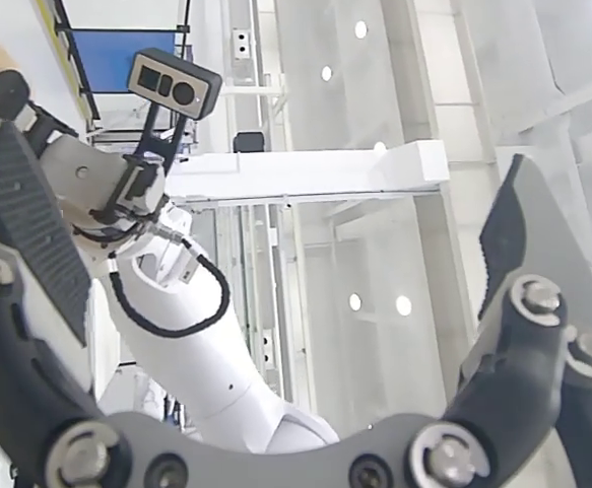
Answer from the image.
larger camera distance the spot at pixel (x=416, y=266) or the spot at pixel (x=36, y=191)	the spot at pixel (x=416, y=266)
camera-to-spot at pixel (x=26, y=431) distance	2.7in
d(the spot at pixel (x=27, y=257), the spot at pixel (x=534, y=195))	4.2in
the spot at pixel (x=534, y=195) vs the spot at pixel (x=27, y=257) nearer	the spot at pixel (x=27, y=257)
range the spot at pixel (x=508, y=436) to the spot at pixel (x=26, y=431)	2.5in
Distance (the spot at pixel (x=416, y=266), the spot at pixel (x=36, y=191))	244.7in
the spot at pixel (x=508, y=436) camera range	2.8in
